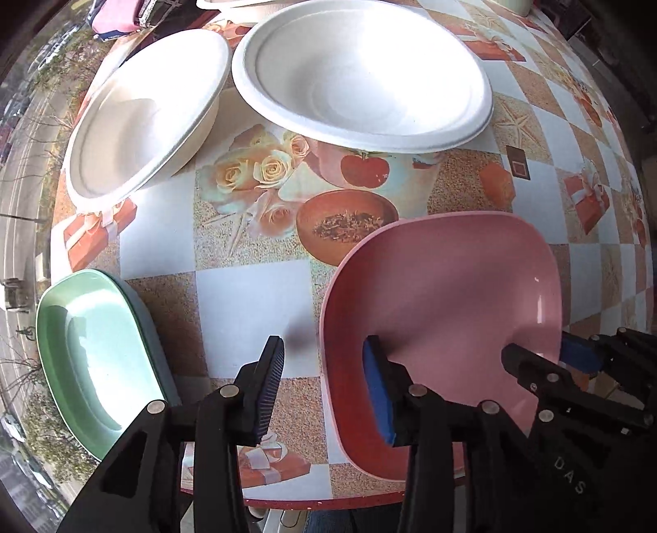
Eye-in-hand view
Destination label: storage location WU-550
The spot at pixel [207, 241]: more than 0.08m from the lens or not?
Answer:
Yes
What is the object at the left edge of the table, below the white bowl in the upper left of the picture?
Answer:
It is a green dish with rounded corners.
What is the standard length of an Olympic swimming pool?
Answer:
An Olympic swimming pool is 50 metres long.
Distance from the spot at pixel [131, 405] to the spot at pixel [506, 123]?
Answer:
0.399m
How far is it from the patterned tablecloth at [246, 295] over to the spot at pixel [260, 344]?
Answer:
0.031m
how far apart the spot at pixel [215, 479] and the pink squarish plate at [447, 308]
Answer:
0.124m
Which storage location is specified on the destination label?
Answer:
The specified storage location is WU-550.
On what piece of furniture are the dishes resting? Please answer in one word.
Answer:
Table
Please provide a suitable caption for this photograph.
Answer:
Black robotic grippers reach toward assorted dishes arranged on a table.
